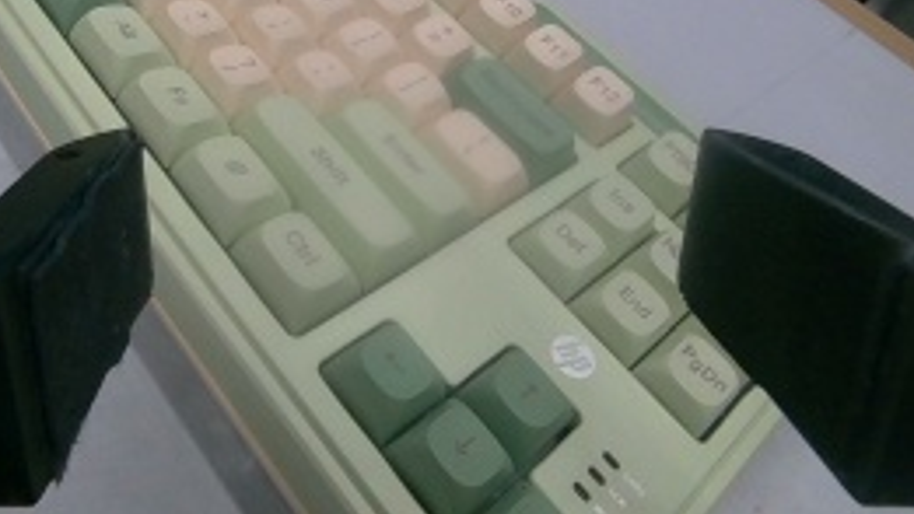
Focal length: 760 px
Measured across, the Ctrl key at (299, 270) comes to 0.017 m.
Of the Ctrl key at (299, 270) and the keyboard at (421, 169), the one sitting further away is the keyboard.
